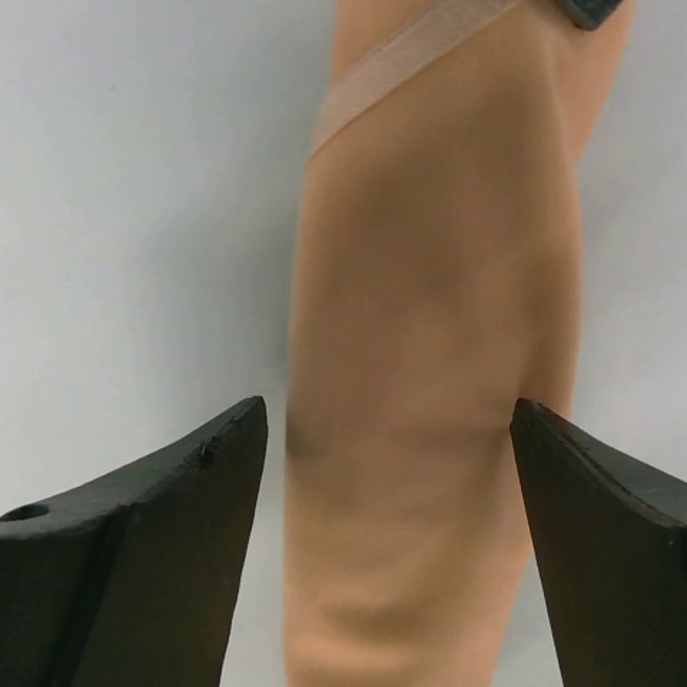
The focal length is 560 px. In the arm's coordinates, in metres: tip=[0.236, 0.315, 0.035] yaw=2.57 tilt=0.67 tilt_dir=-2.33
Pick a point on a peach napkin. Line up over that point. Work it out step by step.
Peach napkin: at (430, 431)
Going straight down, the gripper lands at: (388, 410)
Gap right in the picture ≈ 0.012 m
Gap up in the picture ≈ -0.007 m
Picture right, in the arm's axes = (cos(yaw), sin(yaw)) = (cos(2.57), sin(2.57)) = (-0.841, 0.541)
Picture up, in the arm's axes = (-sin(yaw), cos(yaw)) = (-0.541, -0.841)
Move = gap right * picture right + gap up * picture up = 0.012 * (-0.841, 0.541) + (-0.007) * (-0.541, -0.841) = (-0.006, 0.012) m
Goal = tip + move = (0.236, 0.315) + (-0.006, 0.012) = (0.230, 0.327) m
Length of the move = sqrt((-0.006)^2 + 0.012^2) = 0.013 m
Lined up already (within 0.02 m)? 0.013 < 0.02, so yes
